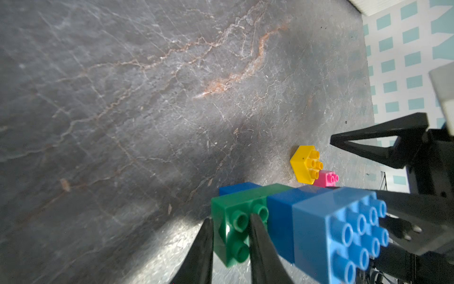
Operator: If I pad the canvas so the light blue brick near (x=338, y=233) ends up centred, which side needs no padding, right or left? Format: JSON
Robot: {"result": "left"}
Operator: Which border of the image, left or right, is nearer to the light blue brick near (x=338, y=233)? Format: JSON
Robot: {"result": "right"}
